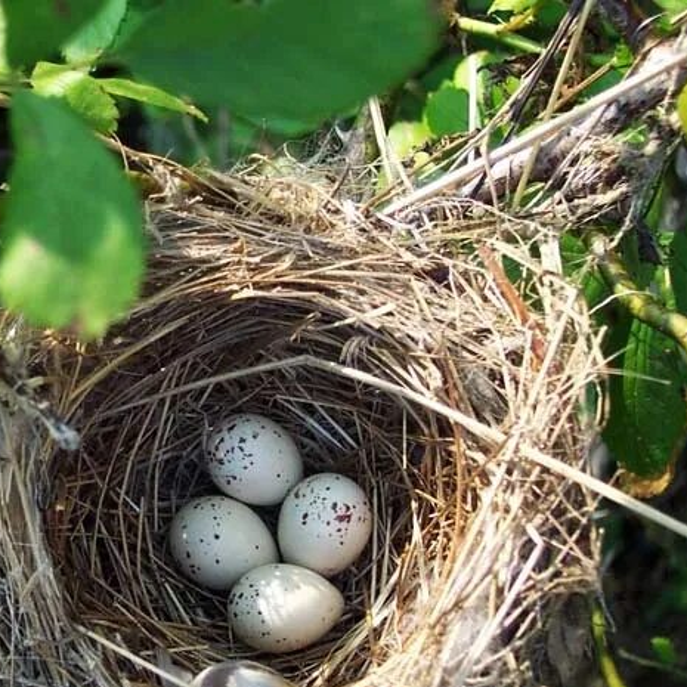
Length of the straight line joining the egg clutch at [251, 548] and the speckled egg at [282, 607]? roughly 1.8 cm
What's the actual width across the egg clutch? roughly 3.3 cm
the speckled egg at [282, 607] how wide roughly 1.4 cm
